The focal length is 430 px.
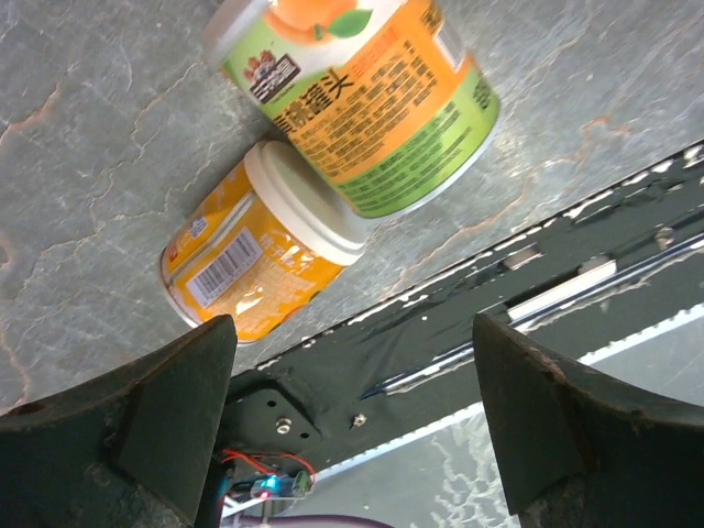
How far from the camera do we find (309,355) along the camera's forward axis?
280mm

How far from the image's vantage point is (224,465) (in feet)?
0.999

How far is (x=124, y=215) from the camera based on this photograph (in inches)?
8.73

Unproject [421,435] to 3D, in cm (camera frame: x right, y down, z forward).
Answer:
(4.8, 13.1, 32.7)

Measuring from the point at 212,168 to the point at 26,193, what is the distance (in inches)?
3.69

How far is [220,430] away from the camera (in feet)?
1.001

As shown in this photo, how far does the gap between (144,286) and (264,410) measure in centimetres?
12.1

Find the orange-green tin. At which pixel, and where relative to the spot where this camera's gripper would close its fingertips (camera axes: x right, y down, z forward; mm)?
(370, 100), offset (6, -69, -17)

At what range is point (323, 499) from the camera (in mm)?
363

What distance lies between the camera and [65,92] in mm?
190

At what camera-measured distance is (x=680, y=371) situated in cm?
31.4

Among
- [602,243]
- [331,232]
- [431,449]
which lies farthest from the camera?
[431,449]

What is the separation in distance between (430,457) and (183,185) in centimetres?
27.4

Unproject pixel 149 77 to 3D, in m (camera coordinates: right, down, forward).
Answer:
(-0.094, -0.083, 0.190)

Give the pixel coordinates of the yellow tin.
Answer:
[248,264]

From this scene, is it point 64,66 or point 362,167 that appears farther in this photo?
point 64,66

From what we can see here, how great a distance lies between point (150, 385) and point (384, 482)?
0.317 metres

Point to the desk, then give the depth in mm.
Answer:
(100, 131), 200 mm

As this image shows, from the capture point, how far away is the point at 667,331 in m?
0.291

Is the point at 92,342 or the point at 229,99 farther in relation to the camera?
the point at 92,342
